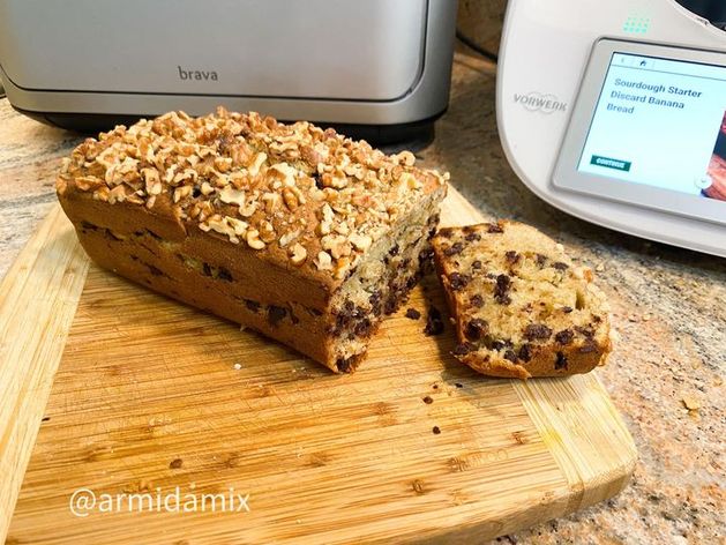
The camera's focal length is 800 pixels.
the banana bread loaf @ 257,223 actual length - 18.7 cm
width (the sliced banana bread slice) - 10.1 cm
the banana bread loaf @ 257,223 grip opening - 10.1 cm
camera range to the sliced banana bread slice - 39.0 cm
